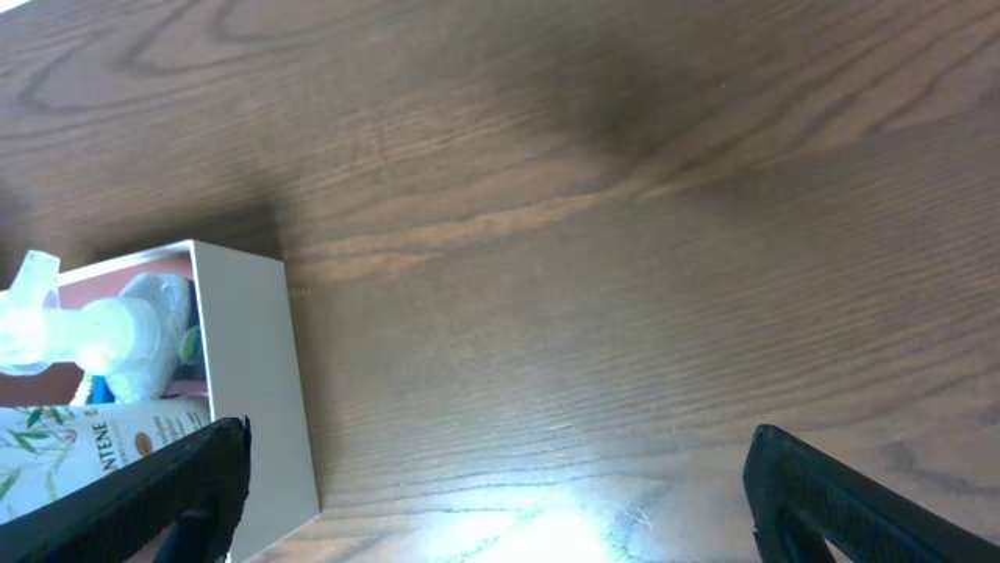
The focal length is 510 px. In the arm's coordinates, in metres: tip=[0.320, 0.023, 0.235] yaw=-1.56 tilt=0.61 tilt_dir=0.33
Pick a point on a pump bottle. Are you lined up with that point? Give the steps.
Pump bottle: pixel (78, 327)
Spot straight below the gripper: (576, 387)
Gap right in the image ≈ -0.225 m
Gap up in the image ≈ 0.030 m
Image right, in the arm's axes = (cos(yaw), sin(yaw)) = (cos(-1.56), sin(-1.56)) = (0.011, -1.000)
Image up, in the arm's axes = (-sin(yaw), cos(yaw)) = (1.000, 0.011)
Move = gap right × image right + gap up × image up = -0.225 × (0.011, -1.000) + 0.030 × (1.000, 0.011) = (0.028, 0.225) m
New position = tip + move = (0.320, 0.023) + (0.028, 0.225) = (0.348, 0.248) m
Distance to move = √(0.028² + 0.225²) = 0.227 m
Lined up (within 0.02 m)? 0.227 ≥ 0.02, so no
